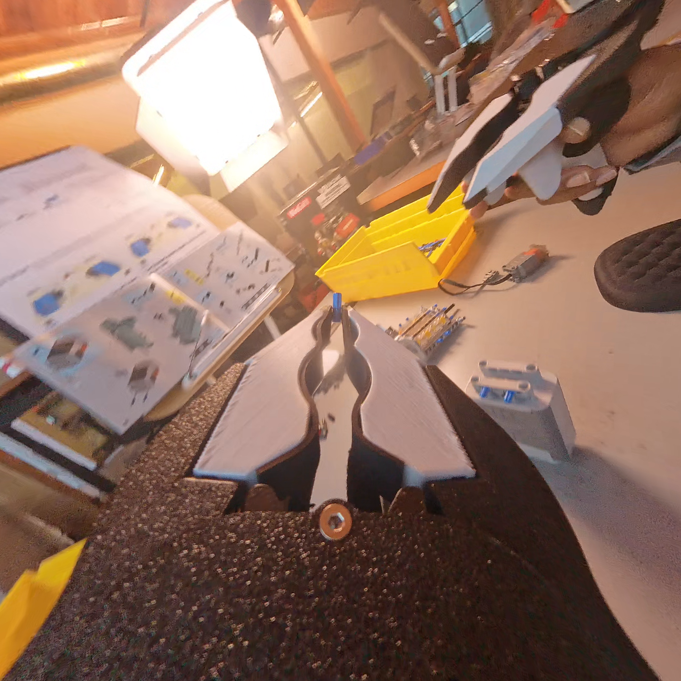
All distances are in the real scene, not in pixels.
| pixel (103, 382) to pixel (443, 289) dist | 478 mm. |
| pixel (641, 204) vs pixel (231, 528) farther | Pixel (641, 204). |
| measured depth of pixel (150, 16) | 2846 mm. |
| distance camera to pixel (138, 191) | 464 mm. |
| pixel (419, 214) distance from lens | 641 mm. |
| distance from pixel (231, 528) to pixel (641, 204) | 573 mm. |
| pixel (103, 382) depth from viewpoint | 313 mm. |
